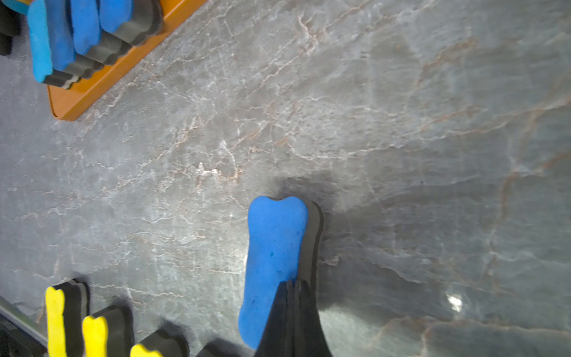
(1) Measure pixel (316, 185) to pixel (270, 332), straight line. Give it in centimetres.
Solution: Somewhere around 7.3 centimetres.
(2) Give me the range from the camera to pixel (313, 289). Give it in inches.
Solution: Looks like 4.3 inches.
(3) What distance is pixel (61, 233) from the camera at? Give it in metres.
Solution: It's about 0.245 metres away.
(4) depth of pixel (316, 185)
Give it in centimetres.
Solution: Its depth is about 12.2 centimetres.
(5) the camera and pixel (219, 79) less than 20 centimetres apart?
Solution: yes
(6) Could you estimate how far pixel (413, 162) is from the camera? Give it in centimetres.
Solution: About 10.2 centimetres from the camera.
